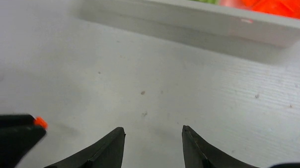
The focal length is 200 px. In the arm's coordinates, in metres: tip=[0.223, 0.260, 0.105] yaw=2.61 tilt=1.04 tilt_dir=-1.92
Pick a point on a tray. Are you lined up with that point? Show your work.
Tray: at (188, 15)
Where the gripper would land if lowered straight down: (177, 131)
Offset right in the image ≈ 0.026 m
Offset up in the image ≈ 0.110 m
Image right, in the arm's axes = (cos(yaw), sin(yaw)) = (cos(2.61), sin(2.61)) = (-0.862, 0.507)
Image up, in the arm's axes = (-sin(yaw), cos(yaw)) = (-0.507, -0.862)
Move = offset right · image right + offset up · image up = 0.026 · (-0.862, 0.507) + 0.110 · (-0.507, -0.862) = (-0.078, -0.082) m
New position = tip + move = (0.223, 0.260) + (-0.078, -0.082) = (0.145, 0.178) m
Length of the move = √((-0.078)² + (-0.082)²) = 0.113 m
Lined up (within 0.02 m)? 0.113 ≥ 0.02, so no
